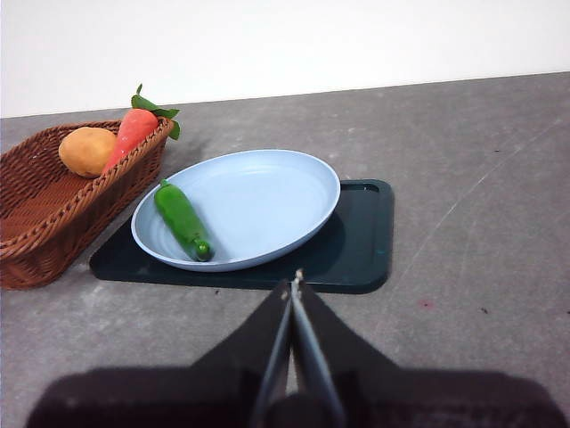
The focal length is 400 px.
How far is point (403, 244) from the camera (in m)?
0.341
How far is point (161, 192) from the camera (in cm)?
38.8
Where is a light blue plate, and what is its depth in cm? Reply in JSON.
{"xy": [294, 191], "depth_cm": 42.1}
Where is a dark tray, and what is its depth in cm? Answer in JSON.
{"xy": [361, 242], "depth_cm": 34.6}
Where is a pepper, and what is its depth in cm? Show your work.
Pixel: (183, 220)
Endpoints: (170, 229), (196, 213)
Size in the image = √((196 - 170)² + (229 - 213)²) = 31 px
Real size ≈ 2.7 cm
Distance from the camera = focal length · real size / size in the image = 400 · 2.7 / 31 = 34.8 cm
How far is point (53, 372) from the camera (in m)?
0.276
